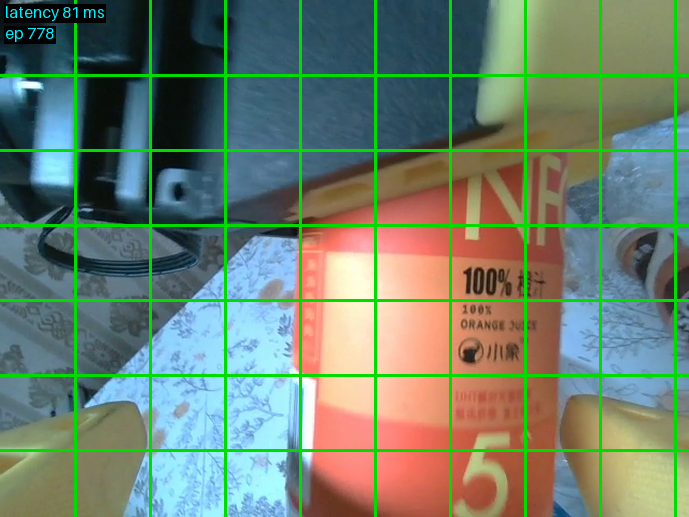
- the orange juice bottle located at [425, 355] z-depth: 6.8cm.
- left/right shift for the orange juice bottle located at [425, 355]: 1.1cm to the right.
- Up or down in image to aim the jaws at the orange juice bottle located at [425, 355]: Up.
